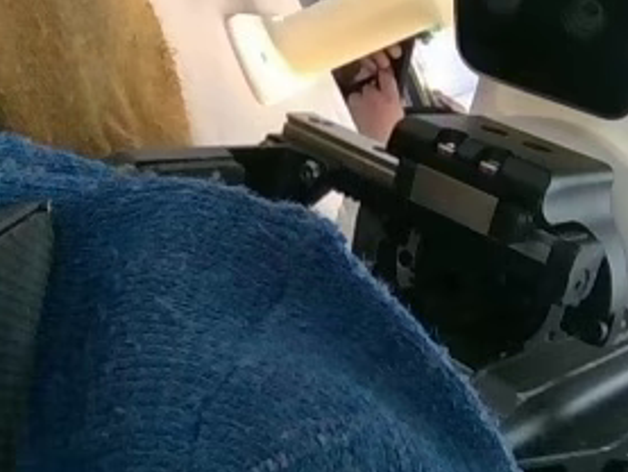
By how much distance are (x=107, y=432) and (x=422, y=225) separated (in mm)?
94

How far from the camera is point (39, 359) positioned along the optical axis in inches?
3.77

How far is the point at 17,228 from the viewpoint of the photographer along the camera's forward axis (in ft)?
0.296

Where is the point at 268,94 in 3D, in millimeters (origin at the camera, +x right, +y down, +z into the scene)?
(-23, -73, 456)

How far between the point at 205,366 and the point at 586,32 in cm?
9.5

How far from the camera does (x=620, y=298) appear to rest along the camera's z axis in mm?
167

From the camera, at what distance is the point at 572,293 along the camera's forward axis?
0.510ft

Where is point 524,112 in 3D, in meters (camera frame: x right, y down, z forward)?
(0.042, -0.025, 0.181)

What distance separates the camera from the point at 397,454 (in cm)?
9.2

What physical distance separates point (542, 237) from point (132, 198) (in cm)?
8.0

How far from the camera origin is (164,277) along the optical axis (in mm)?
100

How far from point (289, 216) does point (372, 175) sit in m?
0.077

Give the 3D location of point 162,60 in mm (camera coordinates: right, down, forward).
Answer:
(-37, -43, 214)

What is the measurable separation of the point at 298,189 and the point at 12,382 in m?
0.106

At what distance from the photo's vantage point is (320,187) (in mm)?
188

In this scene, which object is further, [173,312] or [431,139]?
[431,139]

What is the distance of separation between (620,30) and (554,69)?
1.6 cm

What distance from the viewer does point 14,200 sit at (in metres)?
0.098

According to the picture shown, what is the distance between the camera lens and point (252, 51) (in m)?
0.454
